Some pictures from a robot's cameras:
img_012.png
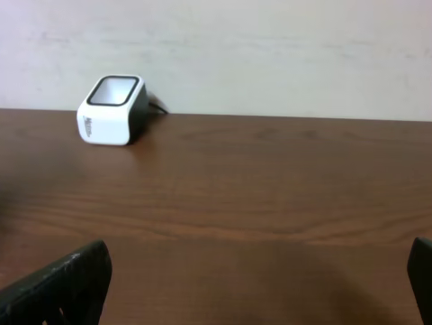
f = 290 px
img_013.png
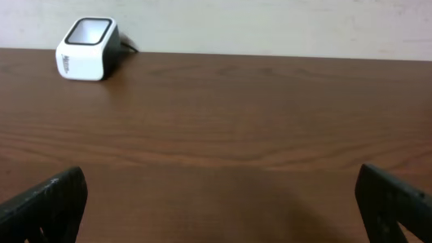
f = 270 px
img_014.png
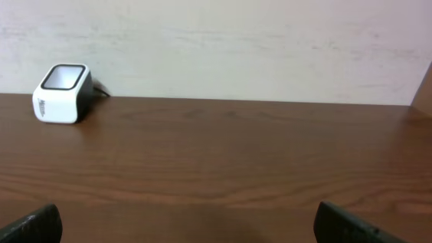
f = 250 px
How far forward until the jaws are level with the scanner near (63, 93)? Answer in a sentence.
Measured along the approach axis, the fingertips are short of the scanner near (63, 93) by 38.0 cm.

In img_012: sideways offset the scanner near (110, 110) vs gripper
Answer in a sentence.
The TCP must translate sideways to align with the scanner near (110, 110), by 23.2 cm to the left.

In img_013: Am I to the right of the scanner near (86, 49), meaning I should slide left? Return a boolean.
True

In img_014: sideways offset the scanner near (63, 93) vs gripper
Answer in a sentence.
The left-right offset of the scanner near (63, 93) with respect to the end effector is 23.0 cm to the left.

